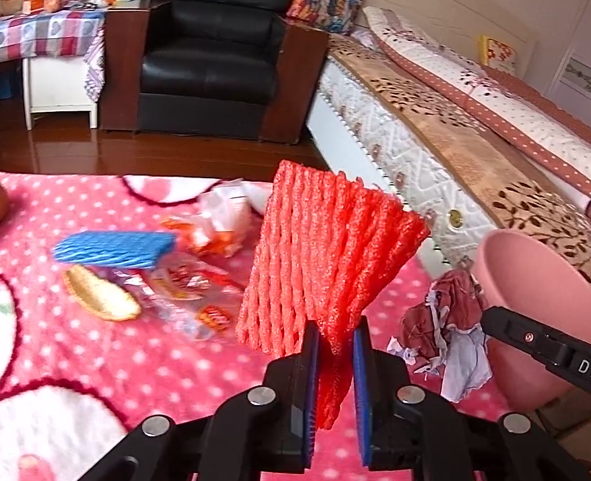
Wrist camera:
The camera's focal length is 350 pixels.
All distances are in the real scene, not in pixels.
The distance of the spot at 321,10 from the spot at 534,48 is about 189 cm.
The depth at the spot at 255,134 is 146 cm.
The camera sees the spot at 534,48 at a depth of 198 cm.
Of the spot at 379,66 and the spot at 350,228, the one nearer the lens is the spot at 350,228.
